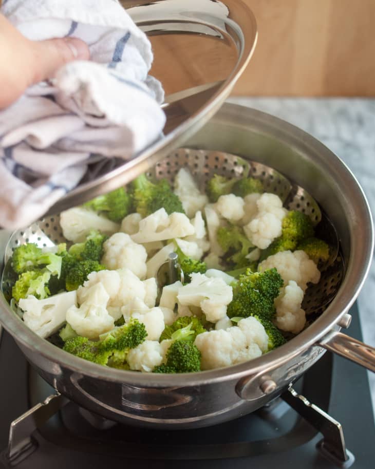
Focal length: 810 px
[INFO] the broccoli floret @ 109,345 maximum length: 5.9 centimetres
